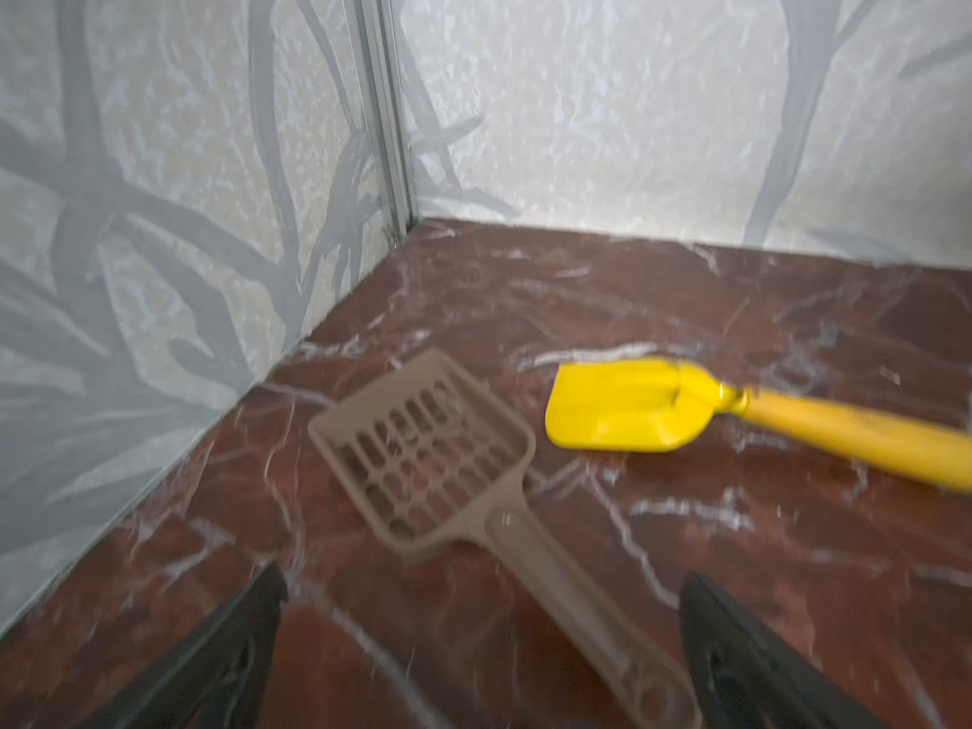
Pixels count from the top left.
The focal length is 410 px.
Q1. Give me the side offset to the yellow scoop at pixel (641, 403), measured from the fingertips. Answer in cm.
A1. right 9.0 cm

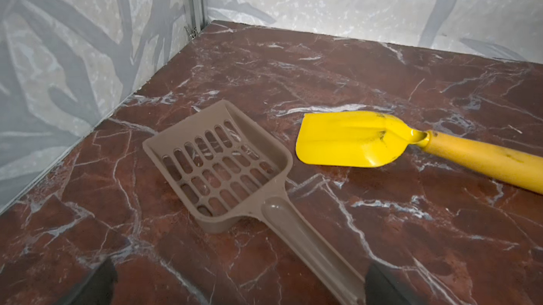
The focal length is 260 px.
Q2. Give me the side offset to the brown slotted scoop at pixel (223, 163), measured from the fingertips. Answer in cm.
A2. left 1.1 cm

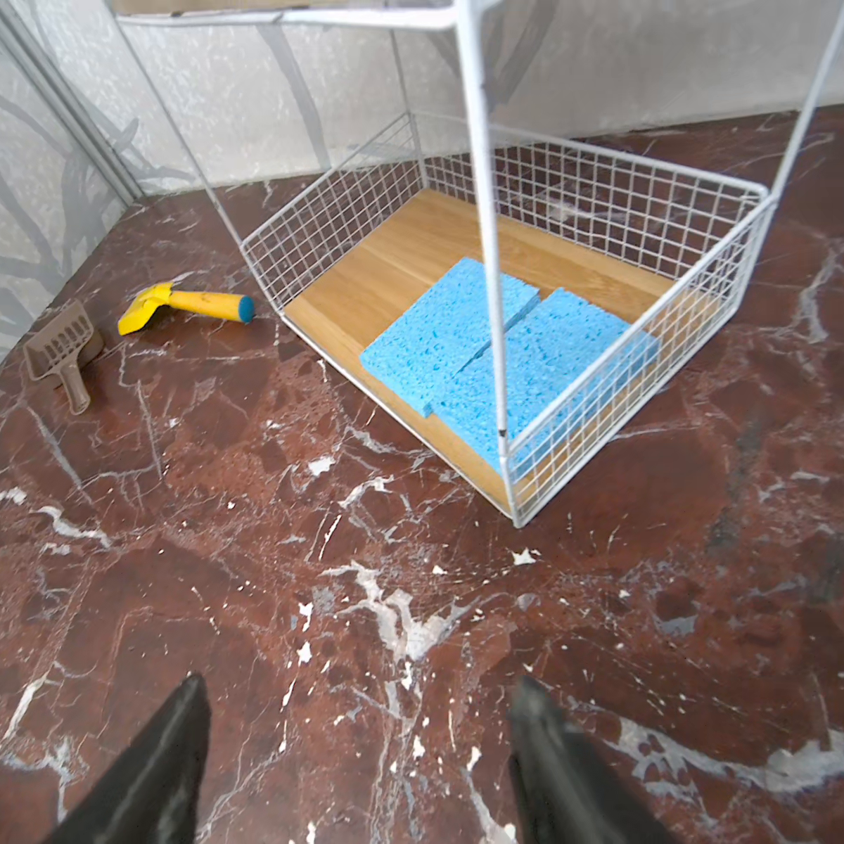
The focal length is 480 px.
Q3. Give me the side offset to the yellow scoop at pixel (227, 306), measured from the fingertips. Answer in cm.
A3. left 12.1 cm

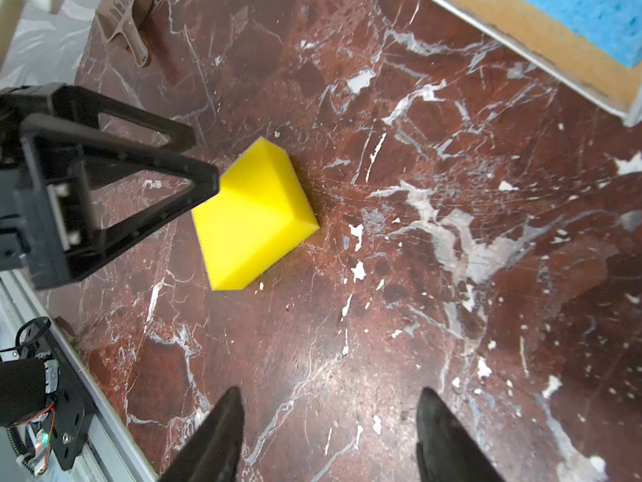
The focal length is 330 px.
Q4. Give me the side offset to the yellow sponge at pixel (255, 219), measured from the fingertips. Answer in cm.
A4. left 4.5 cm

